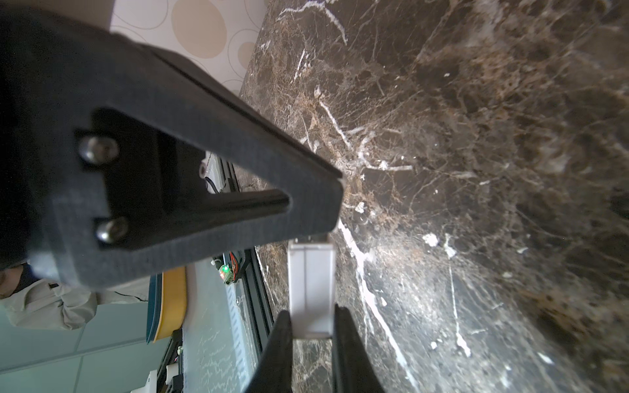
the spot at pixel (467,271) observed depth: 12.8cm.
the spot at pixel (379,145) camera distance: 18.6cm.
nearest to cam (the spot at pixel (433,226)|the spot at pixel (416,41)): The spot at pixel (433,226).
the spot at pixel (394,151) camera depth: 17.5cm.
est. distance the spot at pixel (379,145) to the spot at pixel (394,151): 1.5cm.
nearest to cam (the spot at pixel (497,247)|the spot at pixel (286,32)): The spot at pixel (497,247).
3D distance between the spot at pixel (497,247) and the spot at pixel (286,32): 38.4cm.
